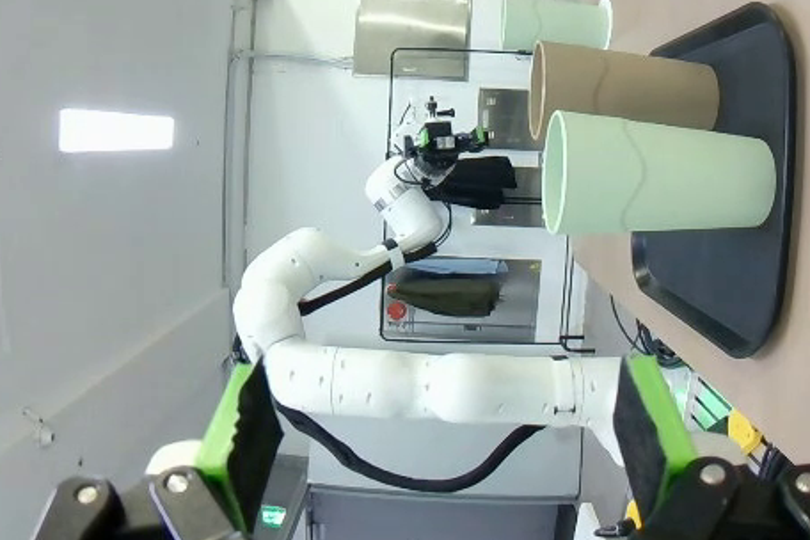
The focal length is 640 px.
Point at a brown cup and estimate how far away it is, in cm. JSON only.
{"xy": [576, 79], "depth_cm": 50.4}
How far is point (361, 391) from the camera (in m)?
0.918
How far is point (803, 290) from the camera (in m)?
0.370
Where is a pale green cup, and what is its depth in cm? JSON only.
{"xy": [619, 174], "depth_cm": 40.3}
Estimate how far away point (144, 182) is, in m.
3.072
